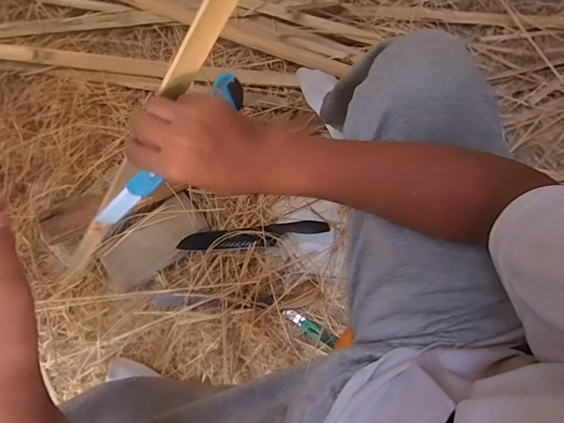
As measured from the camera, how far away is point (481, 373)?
377 mm

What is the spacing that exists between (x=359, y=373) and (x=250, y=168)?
0.762ft

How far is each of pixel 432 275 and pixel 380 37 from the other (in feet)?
2.07

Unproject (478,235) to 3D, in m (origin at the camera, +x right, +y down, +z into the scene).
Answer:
(0.170, 0.020, 0.353)

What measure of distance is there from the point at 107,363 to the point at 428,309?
629mm

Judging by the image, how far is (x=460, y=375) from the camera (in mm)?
368

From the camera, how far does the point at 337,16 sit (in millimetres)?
911

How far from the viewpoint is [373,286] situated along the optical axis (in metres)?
0.47

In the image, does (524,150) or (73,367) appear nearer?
(73,367)

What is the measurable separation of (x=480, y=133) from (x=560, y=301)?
184 mm

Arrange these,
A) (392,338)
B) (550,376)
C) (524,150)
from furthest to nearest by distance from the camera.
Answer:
(524,150) > (392,338) > (550,376)

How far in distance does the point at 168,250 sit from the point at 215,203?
0.13 meters

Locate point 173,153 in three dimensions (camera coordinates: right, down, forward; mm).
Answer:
(-91, -49, 343)

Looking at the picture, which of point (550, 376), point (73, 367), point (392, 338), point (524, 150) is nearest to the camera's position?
point (550, 376)

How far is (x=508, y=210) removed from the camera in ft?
1.07

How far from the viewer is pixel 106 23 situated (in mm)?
902

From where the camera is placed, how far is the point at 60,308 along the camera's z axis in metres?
0.78

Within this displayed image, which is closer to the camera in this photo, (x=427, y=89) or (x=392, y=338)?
(x=427, y=89)

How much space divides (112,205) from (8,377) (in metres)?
0.16

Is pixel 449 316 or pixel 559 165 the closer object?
pixel 449 316

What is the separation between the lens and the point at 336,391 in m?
0.42

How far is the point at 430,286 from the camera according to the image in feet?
1.38

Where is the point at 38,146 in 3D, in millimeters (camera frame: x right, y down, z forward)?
(-510, -136, 852)
